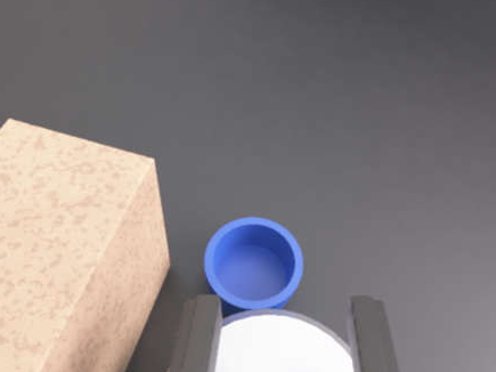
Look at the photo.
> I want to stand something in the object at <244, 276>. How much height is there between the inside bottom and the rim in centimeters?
2.0
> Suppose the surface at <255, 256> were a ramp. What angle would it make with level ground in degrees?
0
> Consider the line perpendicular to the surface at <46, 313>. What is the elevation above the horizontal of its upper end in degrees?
90
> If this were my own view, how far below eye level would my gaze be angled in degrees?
56
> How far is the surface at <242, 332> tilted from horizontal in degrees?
0
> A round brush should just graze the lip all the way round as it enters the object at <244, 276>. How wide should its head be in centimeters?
3.8
